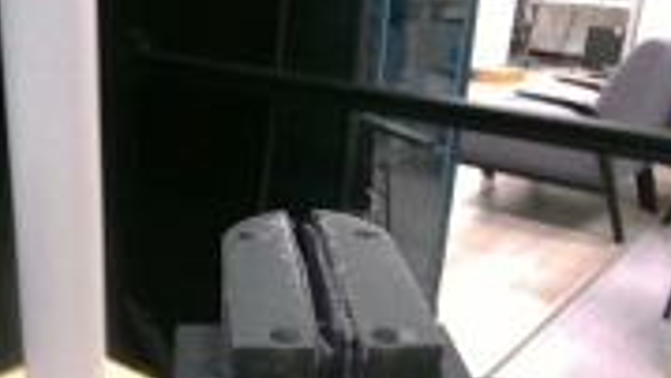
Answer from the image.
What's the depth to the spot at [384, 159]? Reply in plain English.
Roughly 185 centimeters from the viewpoint.
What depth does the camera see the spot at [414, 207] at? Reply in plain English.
Close to 210 centimeters.
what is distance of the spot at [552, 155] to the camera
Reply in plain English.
It's roughly 314 centimeters from the lens.
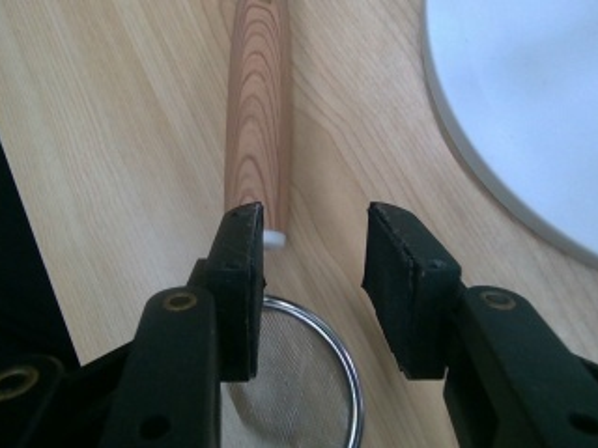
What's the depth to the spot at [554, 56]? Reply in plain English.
Roughly 14 centimeters from the viewpoint.
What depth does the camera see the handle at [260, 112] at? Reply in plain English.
Close to 14 centimeters.
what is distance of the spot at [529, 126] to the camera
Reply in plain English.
It's roughly 14 centimeters from the lens.
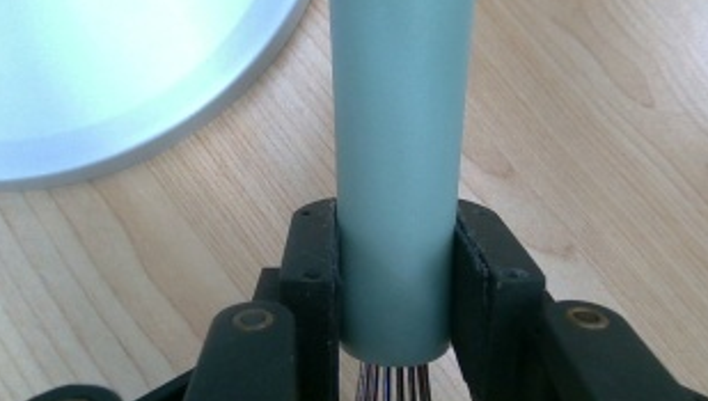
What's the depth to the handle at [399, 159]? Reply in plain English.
Roughly 8 centimeters from the viewpoint.
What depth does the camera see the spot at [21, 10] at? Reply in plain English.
Close to 16 centimeters.
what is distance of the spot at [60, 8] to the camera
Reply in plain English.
It's roughly 16 centimeters from the lens.
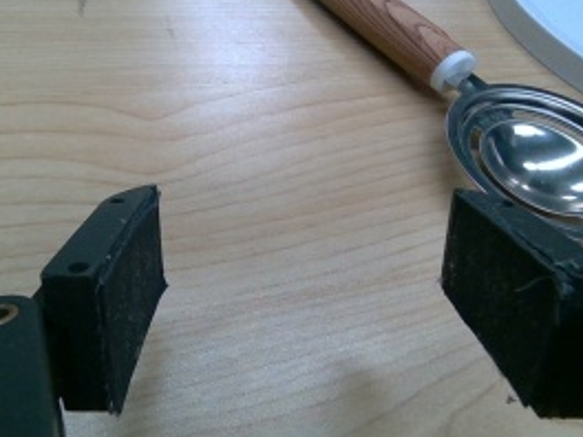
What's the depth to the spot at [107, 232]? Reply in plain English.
Roughly 8 centimeters from the viewpoint.
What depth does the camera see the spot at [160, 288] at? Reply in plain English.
Close to 11 centimeters.
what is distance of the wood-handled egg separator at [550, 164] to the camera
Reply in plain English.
It's roughly 17 centimeters from the lens.
